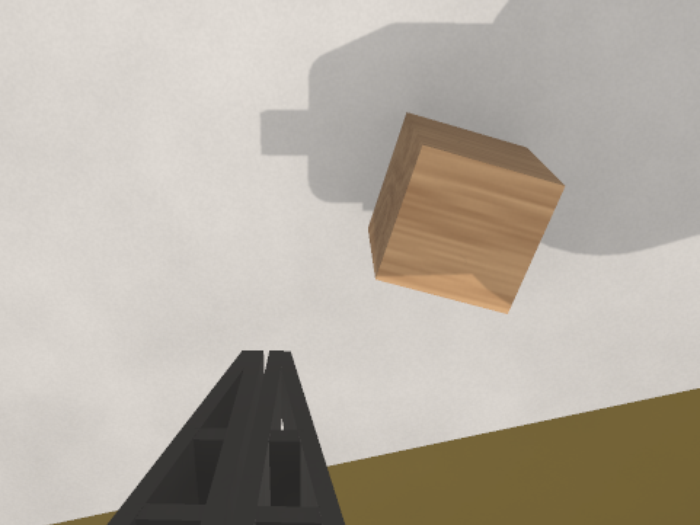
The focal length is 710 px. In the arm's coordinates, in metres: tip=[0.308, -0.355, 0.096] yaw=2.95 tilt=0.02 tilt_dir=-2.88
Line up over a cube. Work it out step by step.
Cube: at (460, 214)
Spot straight below the gripper: (287, 228)
Gap right in the image ~ 0.034 m
Gap up in the image ~ 0.014 m
Image right, in the arm's axes = (cos(yaw), sin(yaw)) = (cos(2.95), sin(2.95)) = (-0.982, 0.190)
Image up, in the arm's axes = (-sin(yaw), cos(yaw)) = (-0.190, -0.982)
Move = gap right * image right + gap up * image up = 0.034 * (-0.982, 0.190) + 0.014 * (-0.190, -0.982) = (-0.036, -0.007) m
Target = tip + move = (0.308, -0.355) + (-0.036, -0.007) = (0.272, -0.362) m
Length of the move = sqrt((-0.036)**2 + (-0.007)**2) = 0.037 m
Lined up already (within 0.02 m)? 0.037 >= 0.02, so no
